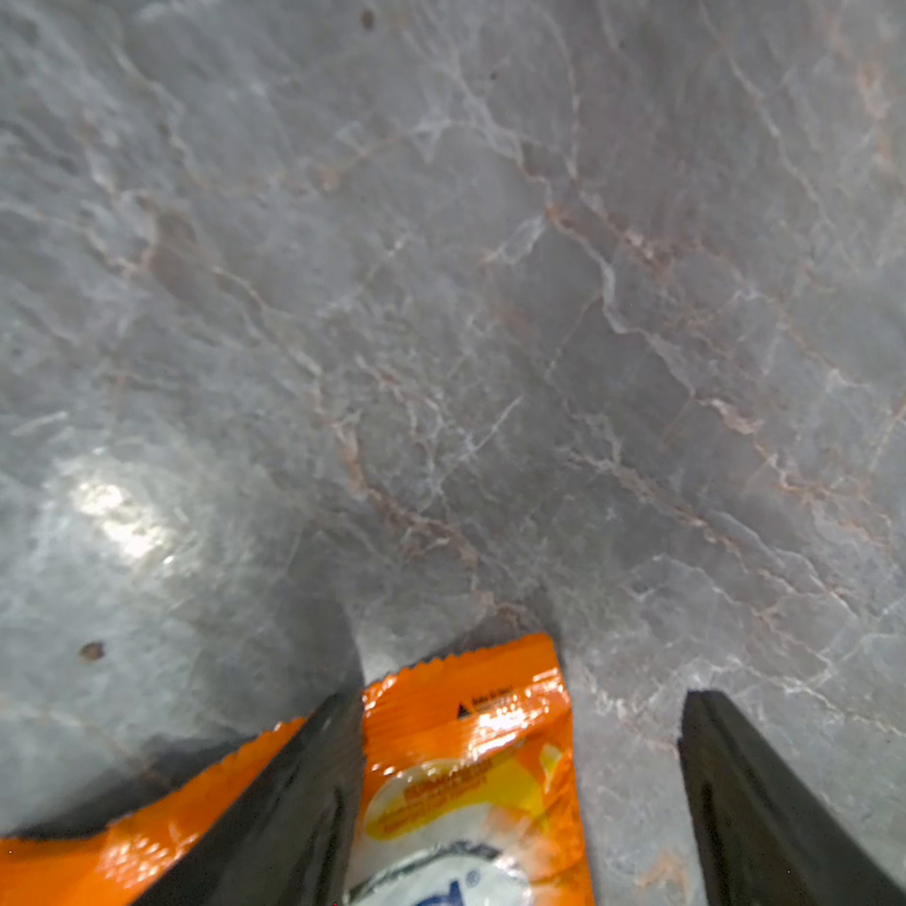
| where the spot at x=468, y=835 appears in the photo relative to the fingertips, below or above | Below. |
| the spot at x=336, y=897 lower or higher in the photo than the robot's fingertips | Lower. |
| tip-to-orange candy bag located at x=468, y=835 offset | Left: 0.8 cm, down: 1.5 cm, back: 1.0 cm. |
